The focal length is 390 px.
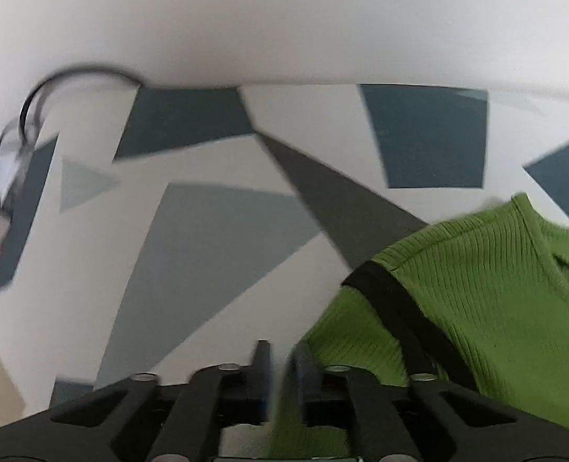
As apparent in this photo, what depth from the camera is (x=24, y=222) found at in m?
0.234

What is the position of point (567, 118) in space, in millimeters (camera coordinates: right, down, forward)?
(223, -94, 241)

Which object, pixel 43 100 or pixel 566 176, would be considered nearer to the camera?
pixel 566 176

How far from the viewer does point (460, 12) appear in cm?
24.5

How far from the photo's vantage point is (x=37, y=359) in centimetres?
17.5

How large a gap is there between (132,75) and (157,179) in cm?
12.9

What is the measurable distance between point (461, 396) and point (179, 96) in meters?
0.276

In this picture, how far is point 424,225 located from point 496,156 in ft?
0.268

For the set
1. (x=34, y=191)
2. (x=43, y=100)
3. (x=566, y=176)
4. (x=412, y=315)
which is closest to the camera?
(x=412, y=315)

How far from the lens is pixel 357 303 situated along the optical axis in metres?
0.156

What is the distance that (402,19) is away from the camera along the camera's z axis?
0.259 meters

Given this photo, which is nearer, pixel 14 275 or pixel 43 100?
pixel 14 275

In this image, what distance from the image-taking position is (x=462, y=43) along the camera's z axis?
0.264 meters

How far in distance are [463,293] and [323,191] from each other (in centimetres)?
9.4

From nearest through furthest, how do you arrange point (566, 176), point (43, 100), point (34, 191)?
1. point (566, 176)
2. point (34, 191)
3. point (43, 100)

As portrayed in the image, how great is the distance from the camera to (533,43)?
9.83 inches

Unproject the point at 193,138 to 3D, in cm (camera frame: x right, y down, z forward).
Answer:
(-6.2, -6.3, 25.5)

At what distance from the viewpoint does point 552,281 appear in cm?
15.8

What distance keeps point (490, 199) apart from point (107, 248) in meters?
0.221

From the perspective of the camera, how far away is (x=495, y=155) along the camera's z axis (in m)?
0.220

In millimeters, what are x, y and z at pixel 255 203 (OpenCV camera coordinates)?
(-16, -15, 215)

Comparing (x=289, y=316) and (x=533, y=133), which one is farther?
(x=533, y=133)

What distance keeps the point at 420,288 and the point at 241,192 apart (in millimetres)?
113
